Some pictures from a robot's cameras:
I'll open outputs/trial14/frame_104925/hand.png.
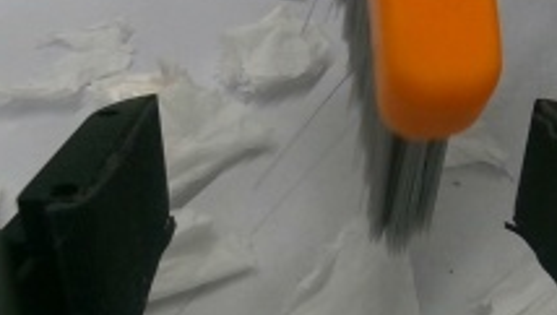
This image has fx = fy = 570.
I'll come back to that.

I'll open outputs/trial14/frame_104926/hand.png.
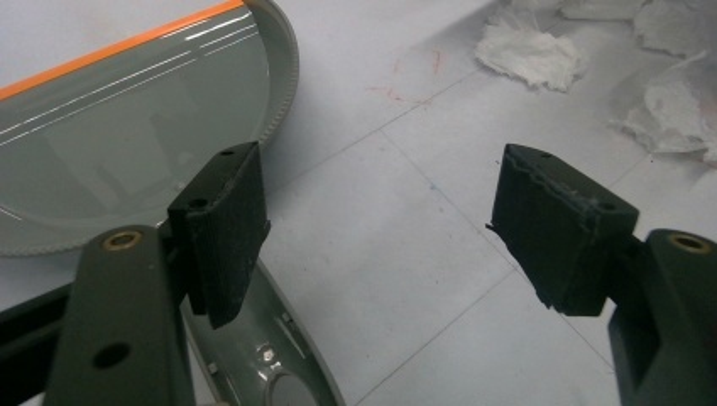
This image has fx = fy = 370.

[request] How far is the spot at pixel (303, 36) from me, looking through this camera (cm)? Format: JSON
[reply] {"estimate_cm": 22.4}
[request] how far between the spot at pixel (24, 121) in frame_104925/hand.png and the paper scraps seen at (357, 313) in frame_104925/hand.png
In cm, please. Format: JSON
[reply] {"estimate_cm": 15.5}
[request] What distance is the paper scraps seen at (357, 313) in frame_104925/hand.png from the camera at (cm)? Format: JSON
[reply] {"estimate_cm": 17.3}
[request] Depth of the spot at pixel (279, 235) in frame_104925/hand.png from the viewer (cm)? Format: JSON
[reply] {"estimate_cm": 19.4}
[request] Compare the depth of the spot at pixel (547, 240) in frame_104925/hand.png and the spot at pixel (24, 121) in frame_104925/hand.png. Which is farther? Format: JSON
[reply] {"estimate": "spot at pixel (24, 121) in frame_104925/hand.png"}
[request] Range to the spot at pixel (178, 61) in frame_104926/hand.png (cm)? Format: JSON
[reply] {"estimate_cm": 20.9}
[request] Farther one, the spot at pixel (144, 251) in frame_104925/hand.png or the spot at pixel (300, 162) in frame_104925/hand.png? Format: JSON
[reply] {"estimate": "spot at pixel (300, 162) in frame_104925/hand.png"}
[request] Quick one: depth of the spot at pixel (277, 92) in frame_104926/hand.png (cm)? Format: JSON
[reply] {"estimate_cm": 18.8}
